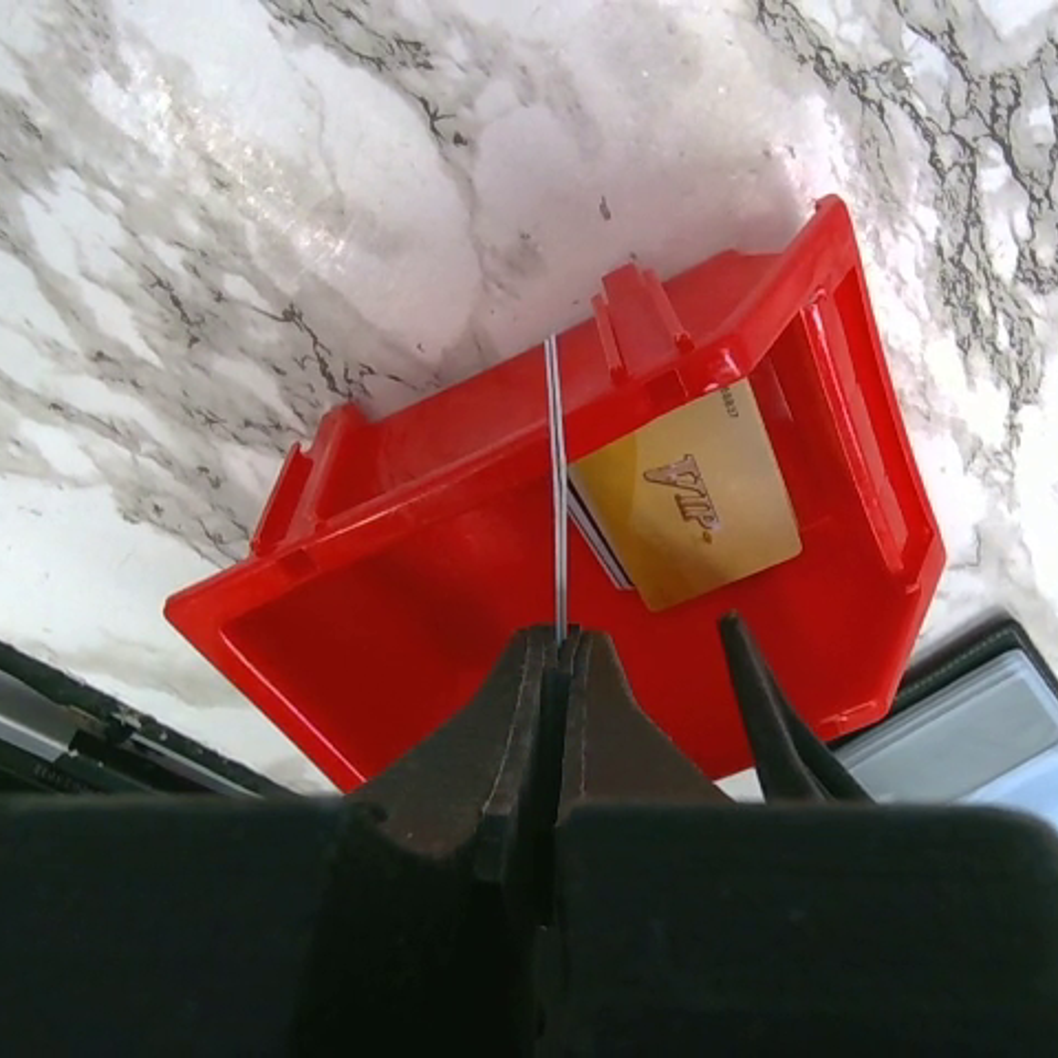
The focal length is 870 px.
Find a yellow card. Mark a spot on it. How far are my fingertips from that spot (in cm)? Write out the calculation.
Where the fingertips would meet: at (565, 649), depth ≈ 14.9 cm
Yellow card: at (682, 494), depth ≈ 26.2 cm
Ahead = object depth - fingertip depth = 26.2 - 14.9 = 11.3 cm
Right of the fingertips ≈ 3.0 cm
Down from the fingertips ≈ -3.2 cm
Straight-line distance = √(ahead² + right² + down²) = √(11.3² + 3.0² + (-3.2)²) = 12.1 cm
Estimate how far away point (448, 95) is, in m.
0.21
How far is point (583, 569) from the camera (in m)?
0.29
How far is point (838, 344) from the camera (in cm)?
21.6
